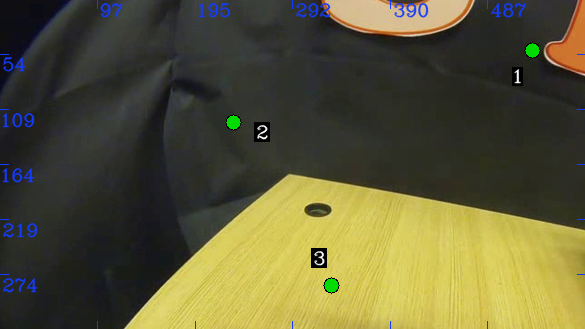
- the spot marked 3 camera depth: 41 centimetres
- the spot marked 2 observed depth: 68 centimetres
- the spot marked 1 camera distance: 38 centimetres
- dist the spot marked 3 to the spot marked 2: 46 centimetres
